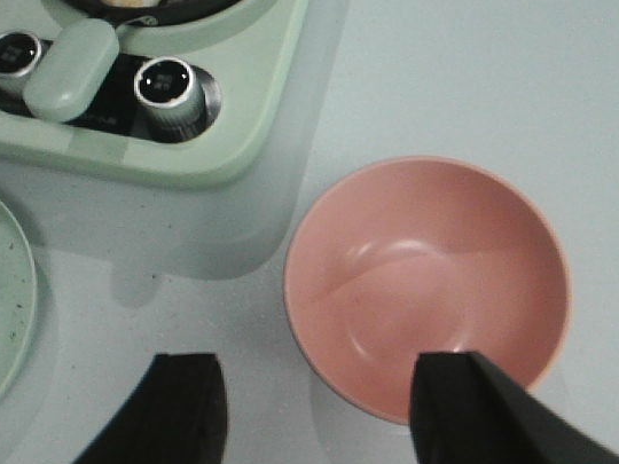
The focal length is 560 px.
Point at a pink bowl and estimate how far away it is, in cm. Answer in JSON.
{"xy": [421, 256], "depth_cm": 30.7}
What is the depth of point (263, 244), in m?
0.34
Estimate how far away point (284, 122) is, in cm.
37.2
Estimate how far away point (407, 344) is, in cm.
30.6
